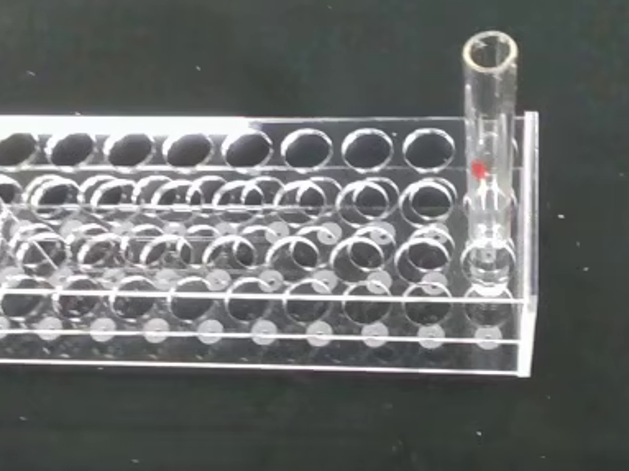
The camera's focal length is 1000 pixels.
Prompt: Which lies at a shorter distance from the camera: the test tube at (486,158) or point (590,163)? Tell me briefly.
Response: the test tube at (486,158)

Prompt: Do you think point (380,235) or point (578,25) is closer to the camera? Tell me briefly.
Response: Closer: point (380,235)

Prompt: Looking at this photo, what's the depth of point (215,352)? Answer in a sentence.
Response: I'd estimate 431 millimetres.

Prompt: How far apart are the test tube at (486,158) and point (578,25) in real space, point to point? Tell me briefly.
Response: 189 millimetres or so.

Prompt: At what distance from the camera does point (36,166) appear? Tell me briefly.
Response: About 437 millimetres from the camera.

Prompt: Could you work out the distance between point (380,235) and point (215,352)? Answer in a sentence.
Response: My estimate is 87 millimetres.

